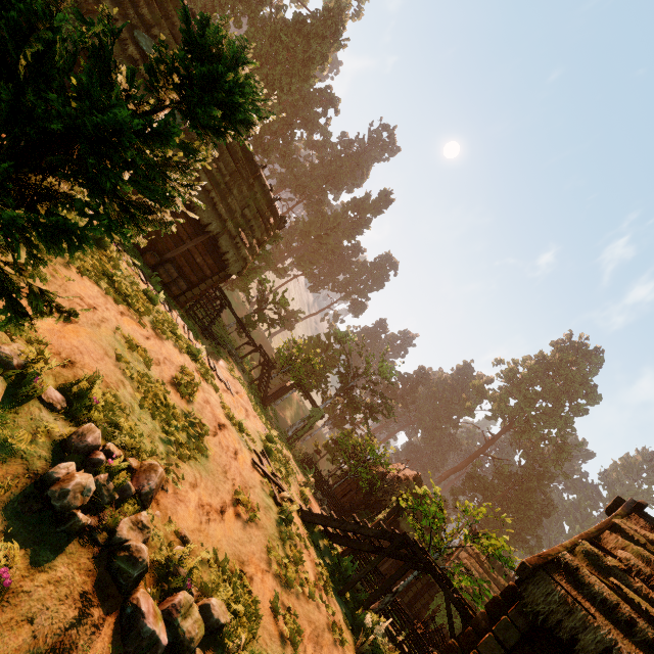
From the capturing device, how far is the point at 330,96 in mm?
50844

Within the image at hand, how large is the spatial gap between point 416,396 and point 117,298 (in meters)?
61.0

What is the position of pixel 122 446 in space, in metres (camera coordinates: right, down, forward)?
(-2.89, 1.68, 4.61)

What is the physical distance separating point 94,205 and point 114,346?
4900 millimetres

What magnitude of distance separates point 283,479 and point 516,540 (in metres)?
57.3

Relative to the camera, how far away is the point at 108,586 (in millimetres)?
3252

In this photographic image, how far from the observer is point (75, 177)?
196 cm

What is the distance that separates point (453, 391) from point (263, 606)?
68137 mm

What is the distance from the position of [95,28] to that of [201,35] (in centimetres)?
70

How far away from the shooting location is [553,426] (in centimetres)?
5209

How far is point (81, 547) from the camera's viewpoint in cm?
323

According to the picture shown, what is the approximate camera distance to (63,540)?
3.13 m

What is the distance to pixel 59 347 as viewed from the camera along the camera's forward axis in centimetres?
470

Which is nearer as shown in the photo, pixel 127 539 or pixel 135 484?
pixel 127 539

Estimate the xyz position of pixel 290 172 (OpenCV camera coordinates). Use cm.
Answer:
(-554, -2363, 4991)

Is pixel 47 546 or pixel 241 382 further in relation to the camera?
pixel 241 382

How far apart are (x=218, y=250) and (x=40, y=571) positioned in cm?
1462

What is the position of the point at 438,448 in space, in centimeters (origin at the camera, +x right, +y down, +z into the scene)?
(2258, 2444, 6600)

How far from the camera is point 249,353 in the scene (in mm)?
21828

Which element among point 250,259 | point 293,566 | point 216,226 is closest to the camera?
point 293,566

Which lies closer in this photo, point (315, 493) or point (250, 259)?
point (250, 259)

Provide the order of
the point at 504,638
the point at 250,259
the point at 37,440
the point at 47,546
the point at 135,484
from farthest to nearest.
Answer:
the point at 250,259 → the point at 504,638 → the point at 135,484 → the point at 37,440 → the point at 47,546

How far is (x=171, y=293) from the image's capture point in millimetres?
14672
